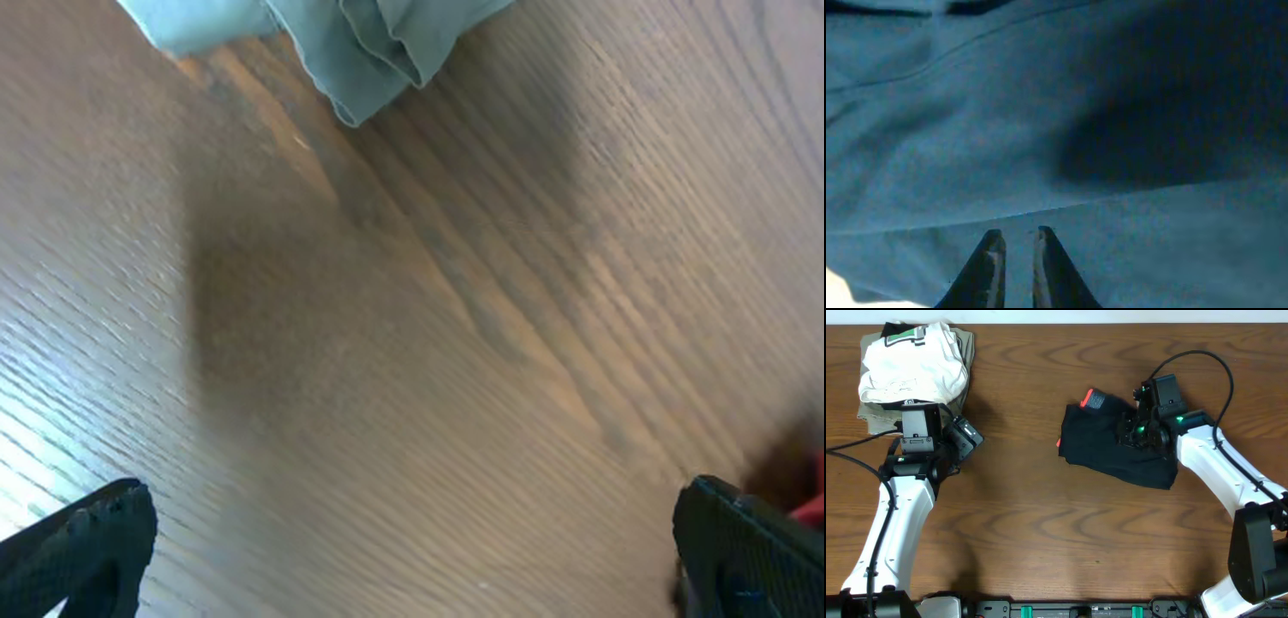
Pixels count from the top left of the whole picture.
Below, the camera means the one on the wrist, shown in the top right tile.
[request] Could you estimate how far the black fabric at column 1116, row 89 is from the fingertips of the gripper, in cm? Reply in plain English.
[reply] Looks like 5.9cm.
